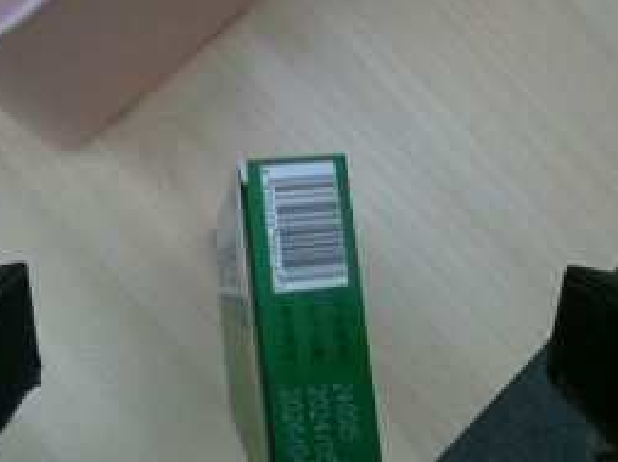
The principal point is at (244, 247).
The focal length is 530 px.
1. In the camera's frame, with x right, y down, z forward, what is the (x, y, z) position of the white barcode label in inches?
(0.5, -0.6, 5.1)
